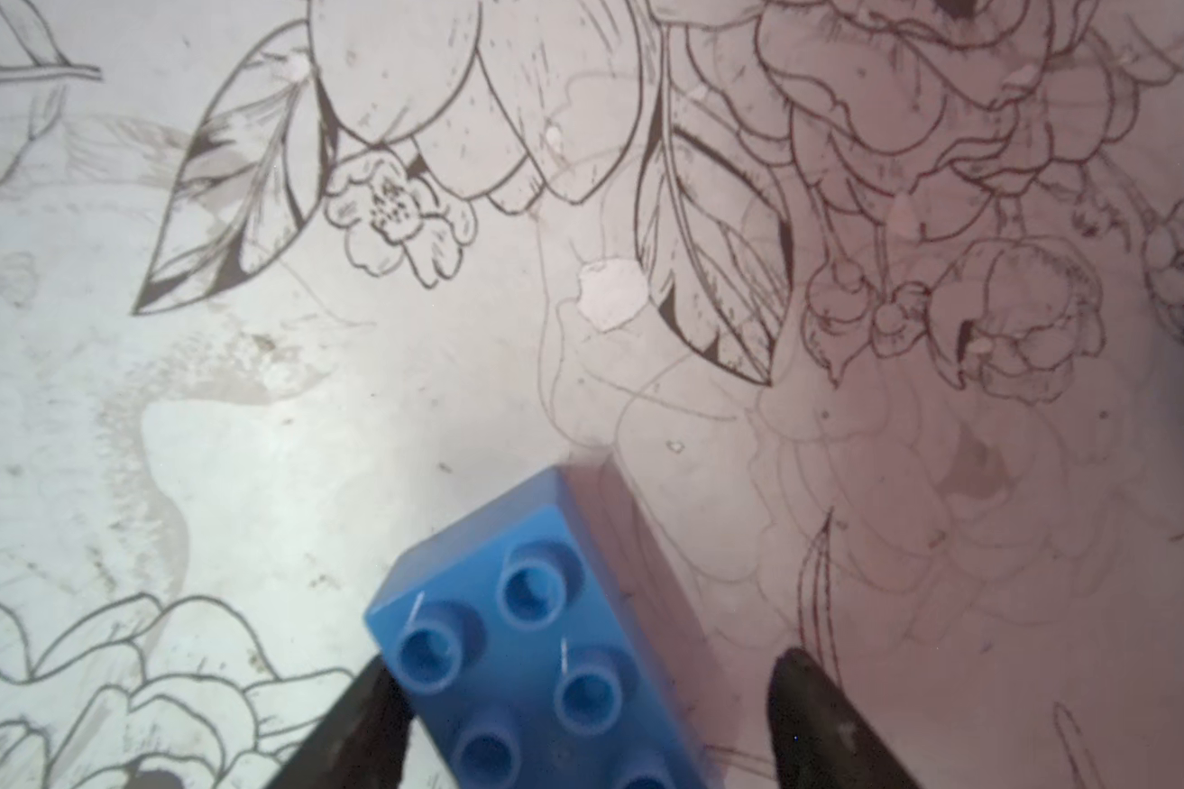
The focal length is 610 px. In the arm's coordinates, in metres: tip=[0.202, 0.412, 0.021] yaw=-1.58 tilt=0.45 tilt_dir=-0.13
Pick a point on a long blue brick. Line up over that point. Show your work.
Long blue brick: at (563, 712)
Spot straight below the gripper: (595, 687)
Gap right in the picture ≈ -0.005 m
Gap up in the picture ≈ 0.007 m, after correcting for the viewing angle (in raw pixels, the point is below the landing spot)
Picture right, in the arm's axes = (cos(yaw), sin(yaw)) = (cos(-1.58), sin(-1.58)) = (-0.009, -1.000)
Picture up, in the arm's axes = (-sin(yaw), cos(yaw)) = (1.000, -0.009)
Move = gap right × picture right + gap up × picture up = -0.005 × (-0.009, -1.000) + 0.007 × (1.000, -0.009) = (0.007, 0.005) m
Target = tip + move = (0.202, 0.412) + (0.007, 0.005) = (0.209, 0.417) m
Length of the move = √(0.007² + 0.005²) = 0.009 m
Lined up before the move (within 0.02 m)? 0.009 < 0.02, so yes
